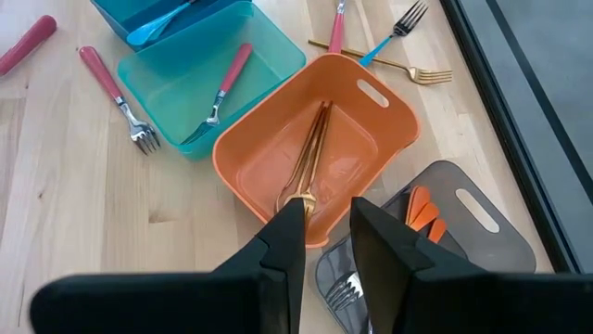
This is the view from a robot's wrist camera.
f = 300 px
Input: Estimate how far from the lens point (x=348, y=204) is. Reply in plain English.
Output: 12.5 in, roughly.
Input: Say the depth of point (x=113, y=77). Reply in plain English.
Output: Approximately 15.2 in.
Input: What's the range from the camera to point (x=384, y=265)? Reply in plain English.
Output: 2.9 in or so.
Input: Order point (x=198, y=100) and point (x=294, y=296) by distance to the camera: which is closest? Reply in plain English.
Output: Point (x=294, y=296), by the look of it.
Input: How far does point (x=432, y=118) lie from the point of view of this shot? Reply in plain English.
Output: 16.9 in.
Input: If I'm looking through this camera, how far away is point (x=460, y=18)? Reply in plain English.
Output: Roughly 19.2 in.
